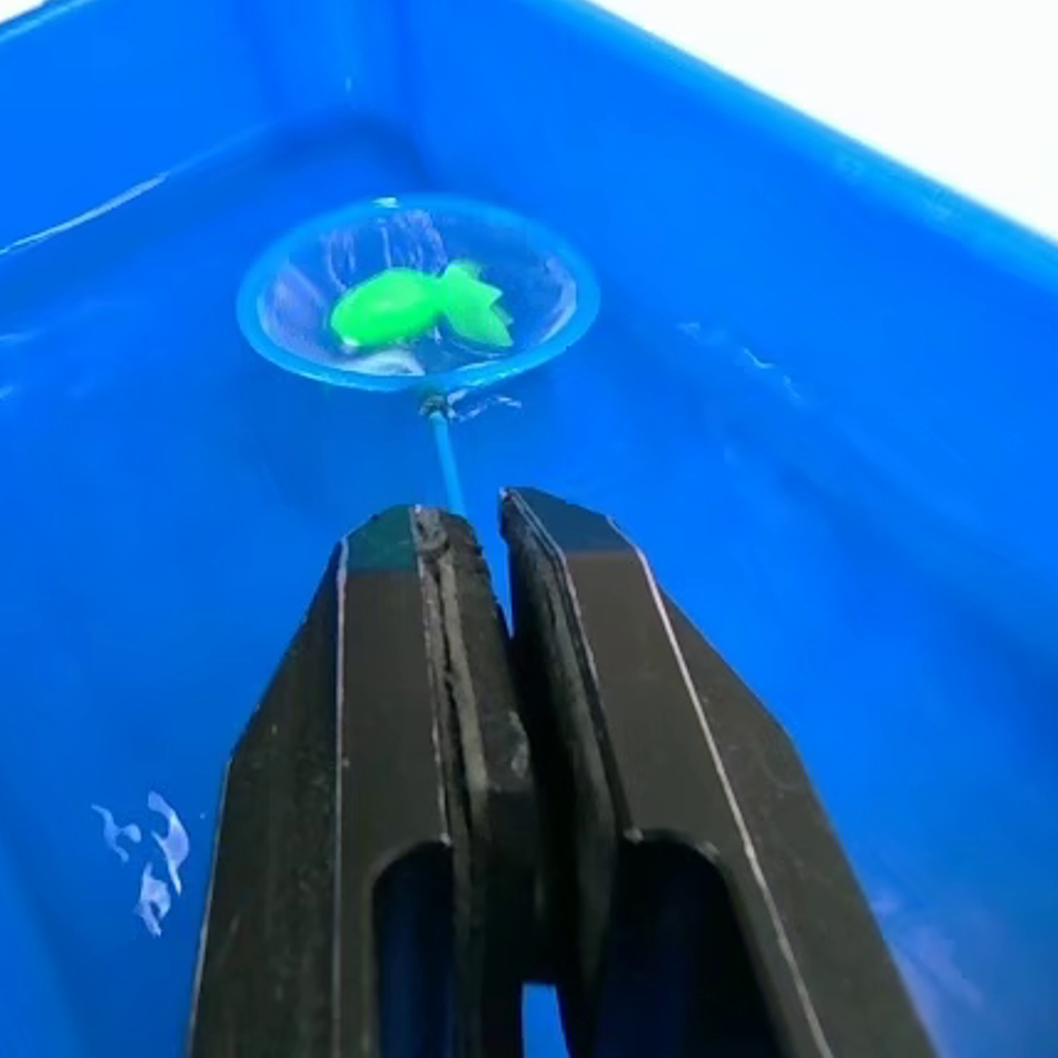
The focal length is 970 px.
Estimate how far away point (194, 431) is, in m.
0.216
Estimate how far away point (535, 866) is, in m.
0.061
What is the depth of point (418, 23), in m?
0.241
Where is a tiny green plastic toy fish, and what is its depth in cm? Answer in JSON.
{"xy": [389, 310], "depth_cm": 20.1}
